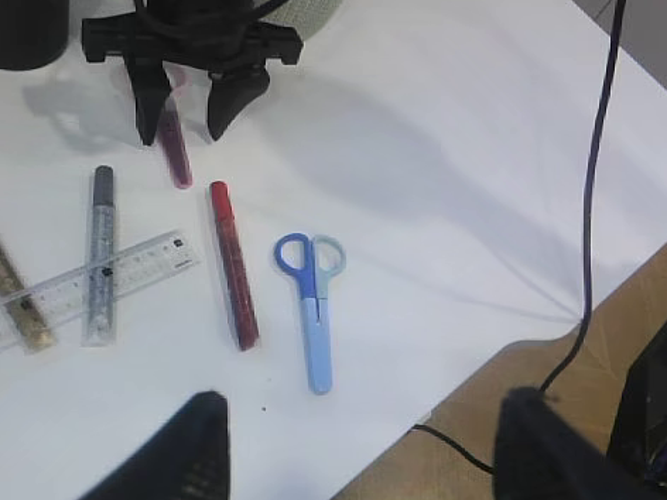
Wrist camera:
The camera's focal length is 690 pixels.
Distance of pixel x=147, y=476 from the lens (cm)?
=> It's 8.9 centimetres away.
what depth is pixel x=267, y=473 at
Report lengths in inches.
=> 16.4 inches, roughly.
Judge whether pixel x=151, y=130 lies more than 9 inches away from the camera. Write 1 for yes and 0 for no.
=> 1
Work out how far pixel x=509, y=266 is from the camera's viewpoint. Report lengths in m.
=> Pixel x=509, y=266 sits about 0.569 metres away.
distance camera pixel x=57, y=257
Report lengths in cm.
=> About 44.2 centimetres from the camera.
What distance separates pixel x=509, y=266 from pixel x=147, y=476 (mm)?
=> Looks like 509 millimetres.
